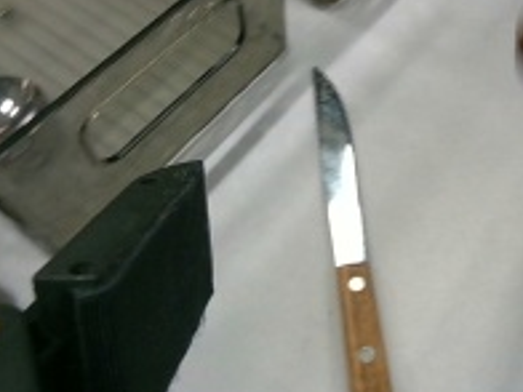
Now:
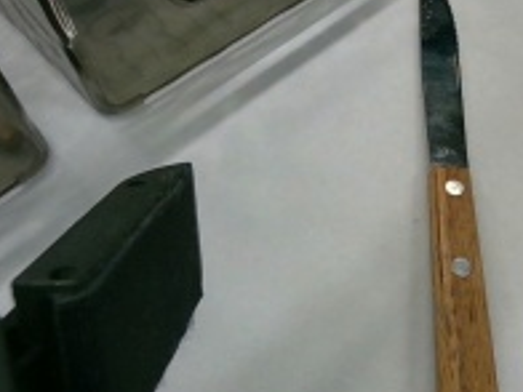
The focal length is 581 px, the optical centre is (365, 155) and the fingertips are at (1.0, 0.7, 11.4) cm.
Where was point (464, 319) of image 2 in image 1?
out of view
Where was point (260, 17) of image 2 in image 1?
[177, 145]
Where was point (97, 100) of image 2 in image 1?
[45, 243]
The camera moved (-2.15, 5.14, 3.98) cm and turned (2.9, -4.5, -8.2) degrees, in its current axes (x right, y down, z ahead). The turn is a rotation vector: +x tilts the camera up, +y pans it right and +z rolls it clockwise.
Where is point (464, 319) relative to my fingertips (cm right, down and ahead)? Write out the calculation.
Same point in image 1: out of view, so can't triangulate
Estimated depth ~ 15.6 cm
Right of the camera = (x - centre x) * depth / focal length = (464 - 365) * 15.6 / 581 = 2.7 cm
Down from the camera = (y - centre y) * depth / focal length = (319 - 155) * 15.6 / 581 = 4.4 cm
Offset = (right, down, depth) - fingertips = (2.7, 4.4, 15.6) - (1.0, 0.7, 11.4) = (1.7, 3.7, 4.2) cm
Would closing now pinch that exact spot? no
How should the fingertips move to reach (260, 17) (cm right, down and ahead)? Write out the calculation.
Same point in image 1: (177, 145)
Lens distortion: small
Corrected for the turn = (177, 145) rotated by (-2.9, 4.5, 8.2) degrees = (227, 151)
Shift in y = 151 - 17 = 134 px
Pixels from centre = 151 - 155 = -4 px
Depth = (focal length * move down - pixels from centre * move ahead) / shift = (581 * 5.14 - (-4) * 3.98) / 134 = (2986.34 - (-15.92)) / 134 = 3002.26 / 134 = 22.4 cm
Right of the camera = (x - centre x) * depth / focal length = (260 - 365) * 22.4 / 581 = -4.0 cm
Down from the camera = (y - centre y) * depth / focal length = (17 - 155) * 22.4 / 581 = -5.3 cm
Offset = (right, down, depth) - fingertips = (-4.0, -5.3, 22.4) - (1.0, 0.7, 11.4) = (-5.0, -6.0, 11.0) cm
Would closing now pinch that exact spot? no
